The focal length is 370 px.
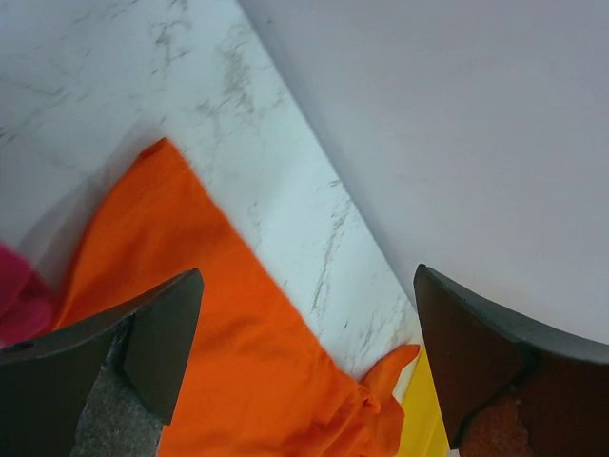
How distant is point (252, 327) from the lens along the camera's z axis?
25.8cm

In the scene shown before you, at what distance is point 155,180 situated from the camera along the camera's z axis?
0.570 feet

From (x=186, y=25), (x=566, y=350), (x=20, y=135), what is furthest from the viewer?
(x=186, y=25)

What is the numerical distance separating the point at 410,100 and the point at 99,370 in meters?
0.204

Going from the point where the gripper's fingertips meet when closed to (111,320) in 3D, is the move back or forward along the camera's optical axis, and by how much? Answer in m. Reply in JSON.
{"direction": "back", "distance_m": 0.059}

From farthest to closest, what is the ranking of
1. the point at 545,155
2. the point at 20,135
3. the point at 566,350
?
the point at 545,155
the point at 20,135
the point at 566,350

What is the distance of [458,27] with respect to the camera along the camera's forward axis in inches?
6.48

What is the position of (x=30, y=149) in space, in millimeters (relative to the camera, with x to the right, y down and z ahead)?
(-103, -30, 136)

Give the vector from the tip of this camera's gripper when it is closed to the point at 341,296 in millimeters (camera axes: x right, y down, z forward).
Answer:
(32, 45, 208)

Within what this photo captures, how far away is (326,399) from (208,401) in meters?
0.167

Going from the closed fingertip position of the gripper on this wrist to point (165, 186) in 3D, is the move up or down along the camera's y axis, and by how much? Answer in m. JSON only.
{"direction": "up", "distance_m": 0.040}

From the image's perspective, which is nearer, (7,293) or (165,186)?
(7,293)

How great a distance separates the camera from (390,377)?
50.5 centimetres

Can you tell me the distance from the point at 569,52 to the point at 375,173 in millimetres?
167

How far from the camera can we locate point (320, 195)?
0.289 metres

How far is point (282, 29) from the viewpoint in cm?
21.4

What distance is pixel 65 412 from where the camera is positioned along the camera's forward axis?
6.6cm

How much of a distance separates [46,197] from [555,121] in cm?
23.1

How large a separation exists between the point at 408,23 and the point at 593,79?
0.083m

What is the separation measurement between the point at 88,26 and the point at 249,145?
0.097 metres

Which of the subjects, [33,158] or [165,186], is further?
[165,186]

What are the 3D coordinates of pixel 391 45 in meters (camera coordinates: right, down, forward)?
(0.042, -0.095, 0.190)

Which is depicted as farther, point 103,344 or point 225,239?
point 225,239

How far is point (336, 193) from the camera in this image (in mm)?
306

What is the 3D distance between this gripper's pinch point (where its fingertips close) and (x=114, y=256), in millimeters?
89

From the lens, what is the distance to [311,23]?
0.202 metres

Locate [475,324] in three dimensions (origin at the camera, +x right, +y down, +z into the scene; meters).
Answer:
(0.042, 0.024, 0.093)
